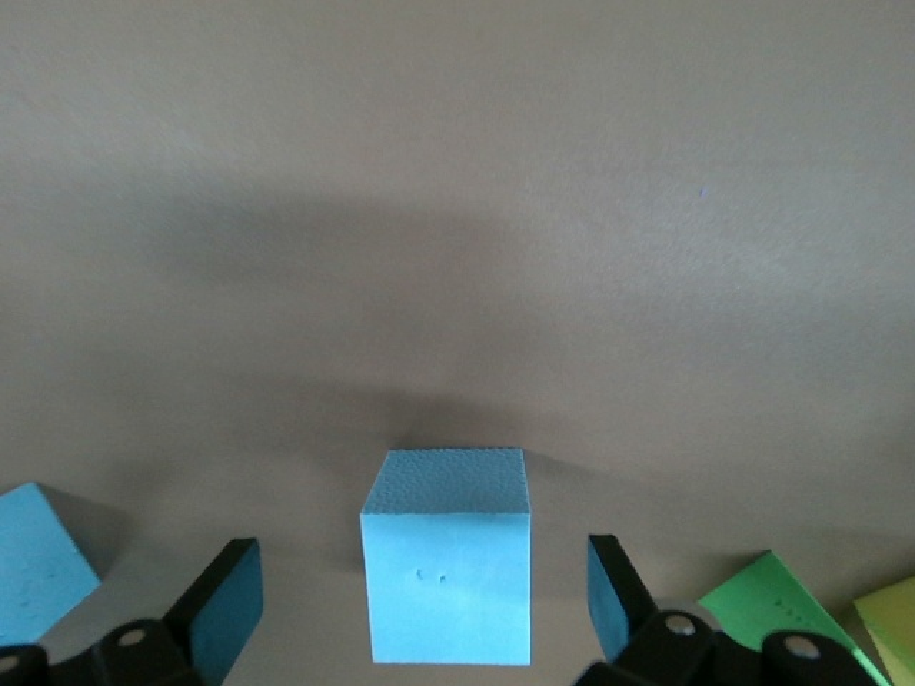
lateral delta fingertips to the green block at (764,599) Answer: Best guess: 14.1 centimetres to the right.
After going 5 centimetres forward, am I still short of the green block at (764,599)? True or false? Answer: True.
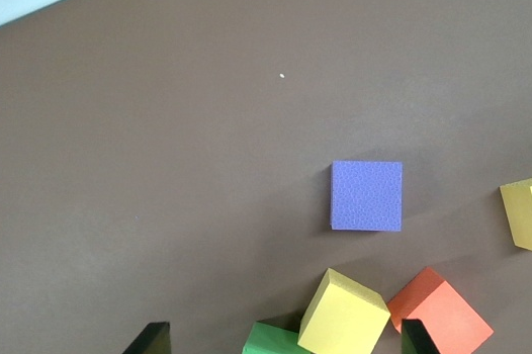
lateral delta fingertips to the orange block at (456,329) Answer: Best guess: 13.9 centimetres to the right.
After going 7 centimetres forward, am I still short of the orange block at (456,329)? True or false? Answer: True.
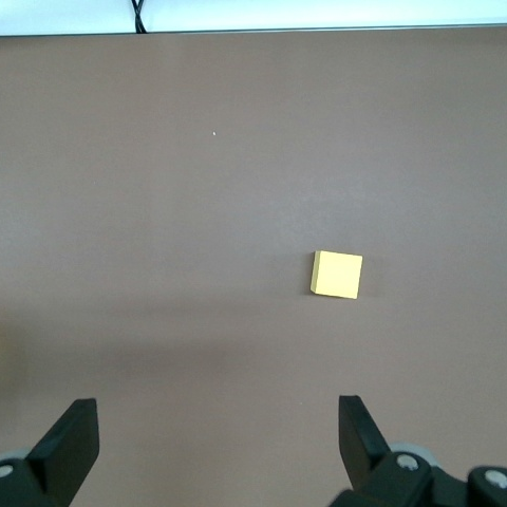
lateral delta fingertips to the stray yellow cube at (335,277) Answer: Best guess: 14.4 centimetres to the right.
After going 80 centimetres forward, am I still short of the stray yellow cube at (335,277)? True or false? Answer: False.
